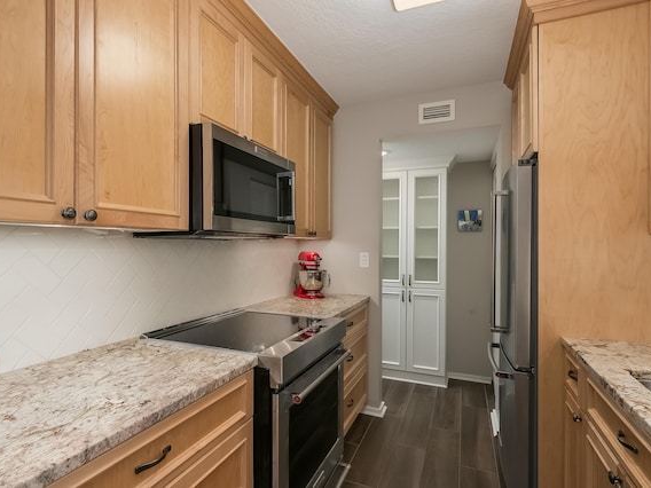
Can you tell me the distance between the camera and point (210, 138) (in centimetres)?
140

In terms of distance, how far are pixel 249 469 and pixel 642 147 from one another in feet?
6.82

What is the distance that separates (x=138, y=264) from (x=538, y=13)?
2.13 metres

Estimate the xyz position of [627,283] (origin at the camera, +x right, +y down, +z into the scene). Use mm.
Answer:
(1323, 173, 1589)

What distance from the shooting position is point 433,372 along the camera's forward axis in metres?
3.54

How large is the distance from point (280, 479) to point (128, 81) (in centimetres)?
151

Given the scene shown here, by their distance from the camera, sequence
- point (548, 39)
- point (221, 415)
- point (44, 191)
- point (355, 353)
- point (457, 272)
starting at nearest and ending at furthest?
point (44, 191) → point (221, 415) → point (548, 39) → point (355, 353) → point (457, 272)

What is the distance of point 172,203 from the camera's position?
52.5 inches

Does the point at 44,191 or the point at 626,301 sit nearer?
the point at 44,191

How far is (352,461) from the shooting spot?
2.22 meters

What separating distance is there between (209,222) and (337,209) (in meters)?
1.68

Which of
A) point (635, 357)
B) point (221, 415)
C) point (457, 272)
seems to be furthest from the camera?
point (457, 272)

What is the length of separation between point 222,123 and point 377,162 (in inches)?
60.5

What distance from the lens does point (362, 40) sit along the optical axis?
199 centimetres

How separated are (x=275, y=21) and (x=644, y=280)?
2107 millimetres

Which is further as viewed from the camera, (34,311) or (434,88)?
(434,88)

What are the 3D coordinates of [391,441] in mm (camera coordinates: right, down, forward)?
(453, 1367, 2460)

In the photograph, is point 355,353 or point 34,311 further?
point 355,353

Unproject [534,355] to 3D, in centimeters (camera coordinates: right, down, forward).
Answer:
(99, 53, 170)

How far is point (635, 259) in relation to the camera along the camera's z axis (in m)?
1.58

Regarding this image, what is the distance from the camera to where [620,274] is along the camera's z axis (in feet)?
5.24

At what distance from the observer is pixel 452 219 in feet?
12.8

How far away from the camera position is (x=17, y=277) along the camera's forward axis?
1.10m
